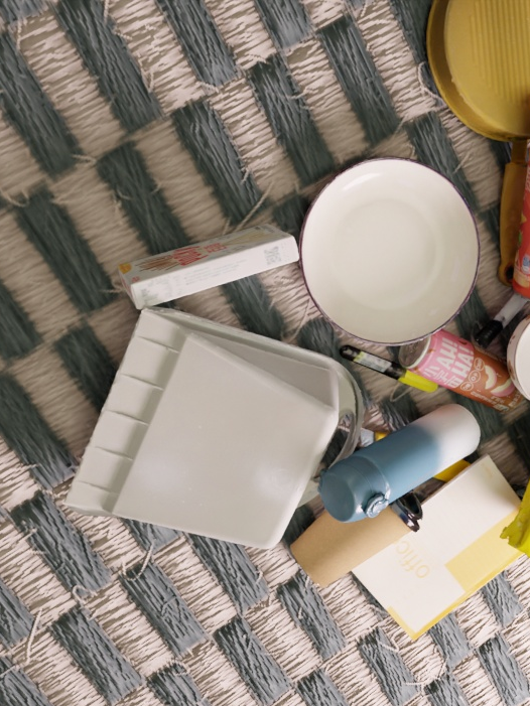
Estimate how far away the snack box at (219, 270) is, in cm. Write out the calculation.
Opposite edges: (123, 288), (295, 240)
Physical span across the line of sight: about 16.9 cm
Span in the image = sqrt((295 - 123)^2 + (288 - 240)^2) = 179 px
Focal length: about 920 px
Distance = focal length * physical span / span in the image = 920 * 16.9 / 179 = 86.9 cm
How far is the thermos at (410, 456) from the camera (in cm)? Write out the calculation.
Opposite edges: (324, 507), (475, 418)
Physical span across the line of sight: about 18.4 cm
Span in the image = sqrt((475 - 324)^2 + (507 - 418)^2) = 175 px
Distance = focal length * physical span / span in the image = 920 * 18.4 / 175 = 96.7 cm
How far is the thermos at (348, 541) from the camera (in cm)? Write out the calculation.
Opposite edges: (300, 566), (415, 495)
Physical span across the line of sight: about 15.0 cm
Span in the image = sqrt((415 - 300)^2 + (566 - 495)^2) = 135 px
Distance = focal length * physical span / span in the image = 920 * 15.0 / 135 = 102.2 cm
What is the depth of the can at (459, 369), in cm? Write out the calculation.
Opposite edges: (401, 346), (518, 405)
Physical span across the line of sight: about 14.6 cm
Span in the image = sqrt((518 - 401)^2 + (405 - 346)^2) = 131 px
Distance = focal length * physical span / span in the image = 920 * 14.6 / 131 = 102.5 cm
